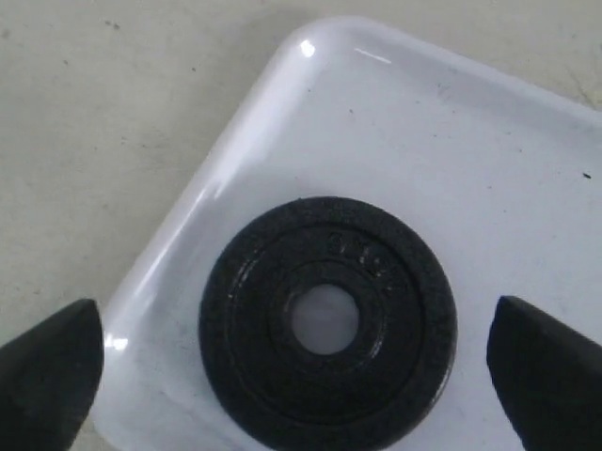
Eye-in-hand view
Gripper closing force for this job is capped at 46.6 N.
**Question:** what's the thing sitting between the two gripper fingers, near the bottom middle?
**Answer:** It's a round black weight plate with a hole in its center.

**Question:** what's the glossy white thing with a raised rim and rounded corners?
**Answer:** a white tray

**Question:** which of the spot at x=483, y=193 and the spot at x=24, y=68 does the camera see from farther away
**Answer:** The spot at x=24, y=68.

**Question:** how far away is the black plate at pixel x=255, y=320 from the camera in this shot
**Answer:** About 15.4 centimeters.

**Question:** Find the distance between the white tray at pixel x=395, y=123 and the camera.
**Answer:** About 18.6 centimeters.

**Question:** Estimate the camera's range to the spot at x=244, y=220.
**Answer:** About 18.0 centimeters.

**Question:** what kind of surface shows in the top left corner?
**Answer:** It's a plain beige-grey surface with some small dark specks on it.

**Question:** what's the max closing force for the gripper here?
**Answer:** 46.6 N

